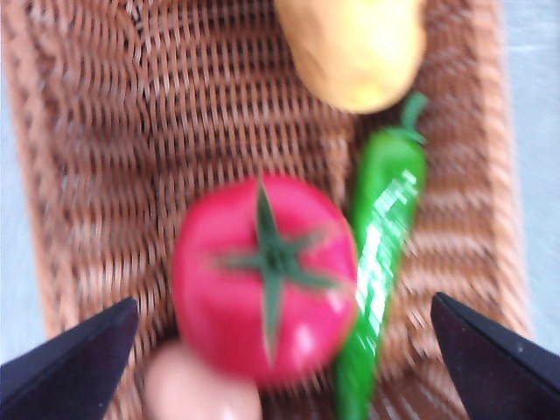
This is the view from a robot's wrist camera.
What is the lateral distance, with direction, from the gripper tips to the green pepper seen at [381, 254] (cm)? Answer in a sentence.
The sideways correction needed to align the end effector with the green pepper seen at [381, 254] is 4.5cm to the right.
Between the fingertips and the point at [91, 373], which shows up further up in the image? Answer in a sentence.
In the image, the fingertips appear further up.
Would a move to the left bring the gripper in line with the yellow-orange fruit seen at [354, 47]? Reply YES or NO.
NO
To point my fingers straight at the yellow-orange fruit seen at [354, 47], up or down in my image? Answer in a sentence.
To be aimed dead at the yellow-orange fruit seen at [354, 47], I should move in my camera view up.
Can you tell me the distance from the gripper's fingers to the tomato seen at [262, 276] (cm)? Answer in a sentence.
Measured at the fingertips, my distance to the tomato seen at [262, 276] is 2.3cm.
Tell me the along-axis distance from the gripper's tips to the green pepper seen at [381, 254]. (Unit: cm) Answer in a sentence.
The approach depth from the fingertips to the green pepper seen at [381, 254] is about 6.9cm.
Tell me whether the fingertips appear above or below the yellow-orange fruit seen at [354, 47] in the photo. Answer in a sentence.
The fingertips appear below the yellow-orange fruit seen at [354, 47] in the photo.
